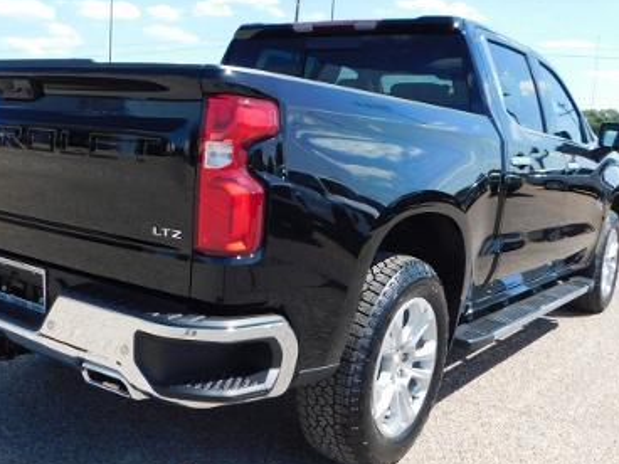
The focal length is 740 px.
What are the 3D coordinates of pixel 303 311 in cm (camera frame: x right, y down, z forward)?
(-2, 26, 246)

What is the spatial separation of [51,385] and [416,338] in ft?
5.95

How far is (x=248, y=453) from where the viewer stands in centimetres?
311

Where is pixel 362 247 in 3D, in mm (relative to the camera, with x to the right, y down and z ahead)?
(182, 54, 2620)

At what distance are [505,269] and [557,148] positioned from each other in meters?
0.98

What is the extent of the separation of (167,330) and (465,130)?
174cm

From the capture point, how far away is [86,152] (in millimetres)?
2461

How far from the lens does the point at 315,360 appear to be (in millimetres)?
2552

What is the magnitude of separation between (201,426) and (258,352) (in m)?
1.11

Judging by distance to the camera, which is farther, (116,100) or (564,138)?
(564,138)

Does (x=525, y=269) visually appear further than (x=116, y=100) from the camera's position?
Yes

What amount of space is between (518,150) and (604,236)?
90.0 inches

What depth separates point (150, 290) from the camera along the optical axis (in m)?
2.37

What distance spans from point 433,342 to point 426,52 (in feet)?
4.86

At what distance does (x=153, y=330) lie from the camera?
2.19m

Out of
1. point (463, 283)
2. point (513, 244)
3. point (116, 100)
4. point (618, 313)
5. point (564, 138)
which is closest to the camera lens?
point (116, 100)

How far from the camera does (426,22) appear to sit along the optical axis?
3.74 m

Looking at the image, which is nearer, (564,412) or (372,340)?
(372,340)

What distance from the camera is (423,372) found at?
10.5ft

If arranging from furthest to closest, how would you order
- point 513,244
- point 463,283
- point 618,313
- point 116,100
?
point 618,313
point 513,244
point 463,283
point 116,100

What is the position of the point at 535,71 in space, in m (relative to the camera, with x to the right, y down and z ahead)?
(1.38, -0.99, 4.64)

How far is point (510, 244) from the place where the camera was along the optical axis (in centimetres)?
398

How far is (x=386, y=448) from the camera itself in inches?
117
